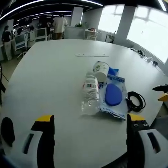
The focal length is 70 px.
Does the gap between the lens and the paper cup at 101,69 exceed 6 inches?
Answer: yes
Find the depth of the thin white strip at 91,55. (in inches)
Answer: about 21.3 inches
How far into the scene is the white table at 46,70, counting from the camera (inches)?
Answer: about 13.5 inches
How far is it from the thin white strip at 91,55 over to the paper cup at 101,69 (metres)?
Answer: about 0.295 metres
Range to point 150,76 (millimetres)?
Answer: about 504 millimetres
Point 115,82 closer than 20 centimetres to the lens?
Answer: no
